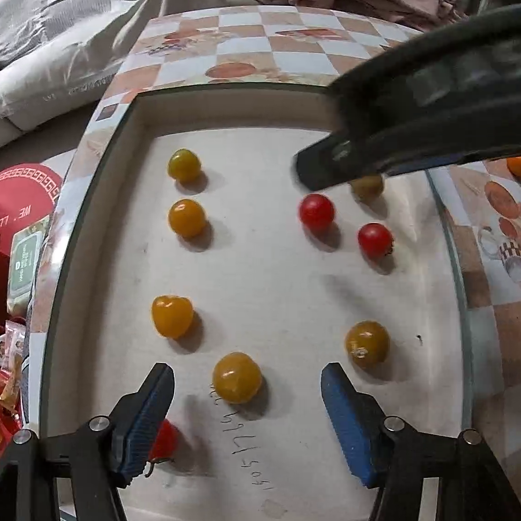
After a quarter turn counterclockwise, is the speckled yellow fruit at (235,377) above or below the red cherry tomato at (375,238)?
Below
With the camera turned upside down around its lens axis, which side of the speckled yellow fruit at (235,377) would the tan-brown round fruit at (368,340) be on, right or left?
Left
